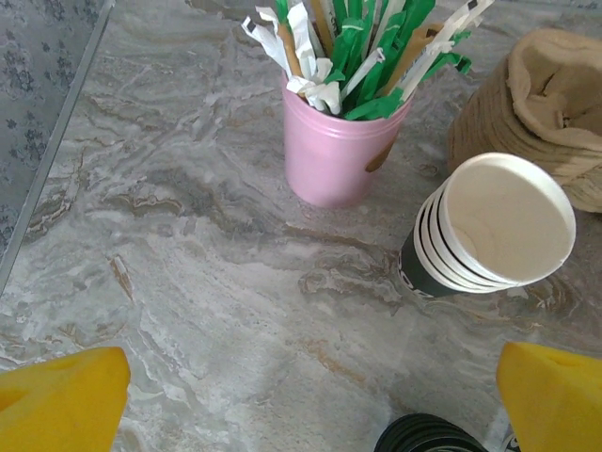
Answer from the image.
Input: What is the depth gap between the gripper fingertips and the brown cardboard cup carrier, along the approach direction only?
Output: 27.5 cm.
Input: Do I correct left or right to get aligned with the brown cardboard cup carrier?
Output: Right.
Input: Give the up/down error between the gripper's forward axis and the brown cardboard cup carrier, measured in the wrist camera view.
Output: 3.0 cm up.
